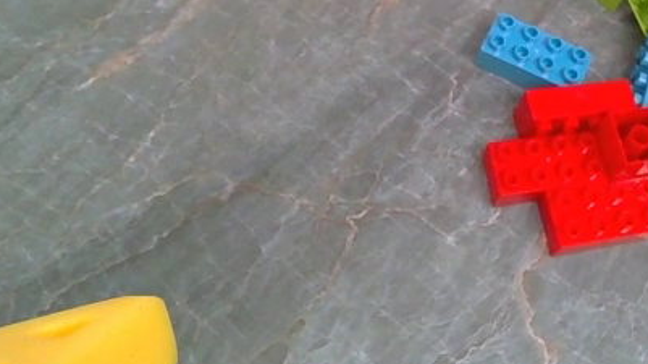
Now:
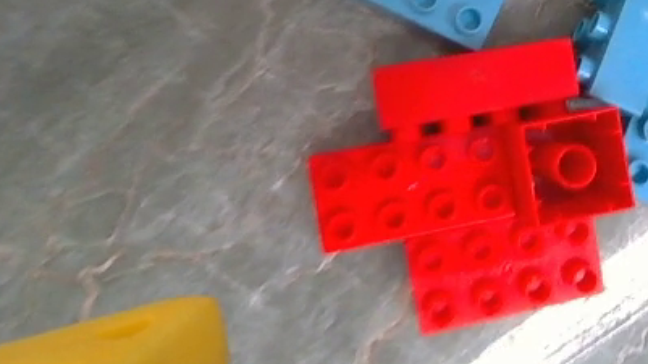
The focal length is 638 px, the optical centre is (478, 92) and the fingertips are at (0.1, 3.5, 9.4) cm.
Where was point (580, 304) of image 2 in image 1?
out of view
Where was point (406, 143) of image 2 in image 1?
[543, 134]
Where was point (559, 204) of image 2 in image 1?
[636, 161]
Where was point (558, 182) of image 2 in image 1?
[634, 144]
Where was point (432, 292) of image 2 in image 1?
[565, 221]
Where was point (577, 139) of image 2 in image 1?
[641, 123]
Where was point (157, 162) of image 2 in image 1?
[393, 157]
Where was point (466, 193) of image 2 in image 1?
[579, 163]
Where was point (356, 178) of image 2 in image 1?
[516, 152]
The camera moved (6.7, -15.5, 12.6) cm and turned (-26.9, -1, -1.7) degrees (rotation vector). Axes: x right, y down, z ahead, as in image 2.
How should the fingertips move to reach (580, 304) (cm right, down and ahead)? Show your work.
In image 1: out of view, so can't triangulate
Depth by eye ≈ 23.3 cm
Right of the camera = (x - centre x) * depth / focal length = (580 - 478) * 23.3 / 638 = 3.7 cm
Down from the camera = (y - centre y) * depth / focal length = (304 - 92) * 23.3 / 638 = 7.7 cm
Offset = (right, down, depth) - fingertips = (3.7, 7.7, 23.3) - (0.1, 3.5, 9.4) = (3.6, 4.2, 13.9) cm
Between the fingers? no
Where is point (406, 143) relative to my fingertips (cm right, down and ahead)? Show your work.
In image 1: (543, 134)
Lens distortion: small
With the camera's turn undone = (543, 134) rotated by (26.9, 1, 1.7) degrees = (564, -178)
Disparity in y = -178 - 143 = -321 px
Pixels from centre = -178 - 92 = -270 px
Depth = (focal length * move down - pixels from centre * move ahead) / disparity = (638 * (-15.5) - (-270) * 12.6) / (-321) = (-9889 - (-3402)) / (-321) = -6487 / (-321) = 20.2 cm
Right of the camera = (x - centre x) * depth / focal length = (406 - 478) * 20.2 / 638 = -2.3 cm
Down from the camera = (y - centre y) * depth / focal length = (143 - 92) * 20.2 / 638 = 1.6 cm
Offset = (right, down, depth) - fingertips = (-2.3, 1.6, 20.2) - (0.1, 3.5, 9.4) = (-2.4, -1.9, 10.8) cm
Between the fingers? no
